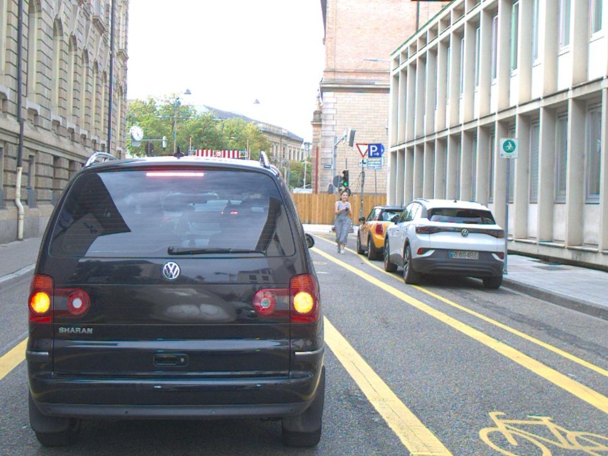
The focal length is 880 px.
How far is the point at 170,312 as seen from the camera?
15.4ft

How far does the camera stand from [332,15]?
64.6 m

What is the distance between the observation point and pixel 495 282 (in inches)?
683

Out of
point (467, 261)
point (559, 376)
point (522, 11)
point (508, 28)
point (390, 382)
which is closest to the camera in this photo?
point (390, 382)

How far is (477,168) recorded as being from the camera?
29838 millimetres

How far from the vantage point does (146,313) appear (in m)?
4.65

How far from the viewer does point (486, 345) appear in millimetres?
9857

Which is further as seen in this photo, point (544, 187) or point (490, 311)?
point (544, 187)

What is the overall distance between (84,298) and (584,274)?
16.2 m

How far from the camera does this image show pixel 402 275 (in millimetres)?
19016

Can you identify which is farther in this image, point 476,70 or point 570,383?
point 476,70

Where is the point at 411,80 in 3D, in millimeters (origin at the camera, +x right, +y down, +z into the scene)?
(4968, -6593, 41341)

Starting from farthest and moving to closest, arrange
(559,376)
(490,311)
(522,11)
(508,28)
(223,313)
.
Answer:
(508,28), (522,11), (490,311), (559,376), (223,313)

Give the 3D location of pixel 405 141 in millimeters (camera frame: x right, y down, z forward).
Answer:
(4736, -3882, 41685)

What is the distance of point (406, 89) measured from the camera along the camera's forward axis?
43320 mm

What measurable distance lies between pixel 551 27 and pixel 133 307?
2136cm

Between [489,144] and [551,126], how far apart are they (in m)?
5.85

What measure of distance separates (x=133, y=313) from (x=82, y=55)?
33857mm

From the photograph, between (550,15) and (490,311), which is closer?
(490,311)

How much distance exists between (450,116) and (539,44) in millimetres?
8112

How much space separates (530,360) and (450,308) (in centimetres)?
427

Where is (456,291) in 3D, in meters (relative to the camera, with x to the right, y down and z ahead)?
(2.73, 1.08, 16.16)

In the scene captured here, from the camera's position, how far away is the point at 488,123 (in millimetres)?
28966
